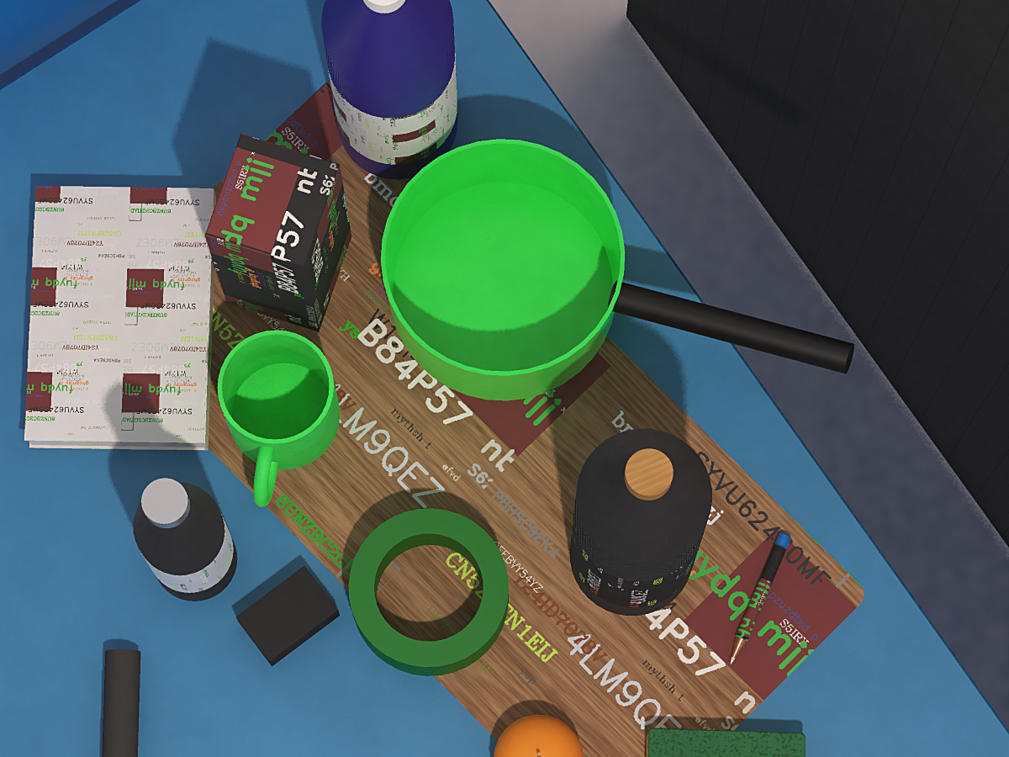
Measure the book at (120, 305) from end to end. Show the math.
Physical size ≈ 19.0 cm
Endpoints: (116, 449), (124, 186)
Size in the image = √((124 - 116)² + (449 - 186)²) = 263 px
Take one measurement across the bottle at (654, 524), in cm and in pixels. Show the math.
Physical size ≈ 8.4 cm
Endpoints: (573, 511), (703, 533)
Size in the image = √((703 - 573)² + (533 - 511)²) = 132 px
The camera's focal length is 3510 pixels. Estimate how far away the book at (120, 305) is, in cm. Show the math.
Depth = focal length · physical size / size in the image = 3510 · 19.0 / 263 = 253.6 cm
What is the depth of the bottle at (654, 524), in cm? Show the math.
Depth = focal length · physical size / size in the image = 3510 · 8.4 / 132 = 223.4 cm
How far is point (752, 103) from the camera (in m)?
3.249
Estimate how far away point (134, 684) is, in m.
2.453
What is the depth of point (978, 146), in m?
2.689
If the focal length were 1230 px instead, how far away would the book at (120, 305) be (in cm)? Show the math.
Depth = focal length · physical size / size in the image = 1230 · 19.0 / 263 = 88.9 cm
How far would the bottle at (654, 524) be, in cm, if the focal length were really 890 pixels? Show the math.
Depth = focal length · physical size / size in the image = 890 · 8.4 / 132 = 56.6 cm
